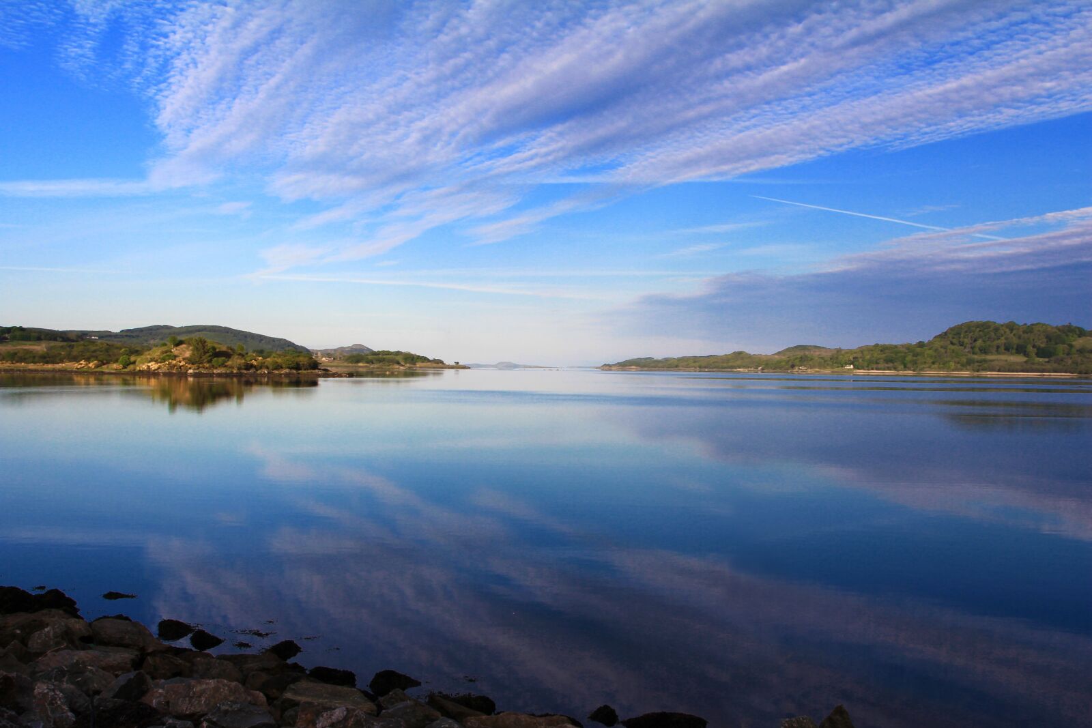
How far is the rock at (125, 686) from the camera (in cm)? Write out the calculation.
Edges: (103, 690), (148, 690)
Actual size ≈ 31.9 cm
Size in the image = 148 - 103 = 45 px
Focal length ≈ 680 px
Distance from the camera = focal length · actual size / size in the image = 680 · 31.9 / 45 = 482.0 cm
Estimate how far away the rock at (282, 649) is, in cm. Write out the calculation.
Edges: (268, 653), (295, 641)
Actual size ≈ 26.3 cm
Size in the image = √((295 - 268)² + (653 - 641)²) = 30 px
Distance from the camera = focal length · actual size / size in the image = 680 · 26.3 / 30 = 596.1 cm
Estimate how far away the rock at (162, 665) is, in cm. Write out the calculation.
Edges: (141, 668), (189, 669)
Actual size ≈ 38.5 cm
Size in the image = √((189 - 141)² + (669 - 668)²) = 48 px
Distance from the camera = focal length · actual size / size in the image = 680 · 38.5 / 48 = 545.4 cm
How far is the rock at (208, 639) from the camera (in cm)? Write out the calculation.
Edges: (191, 632), (219, 646)
Actual size ≈ 28.1 cm
Size in the image = √((219 - 191)² + (646 - 632)²) = 31 px
Distance from the camera = focal length · actual size / size in the image = 680 · 28.1 / 31 = 616.4 cm
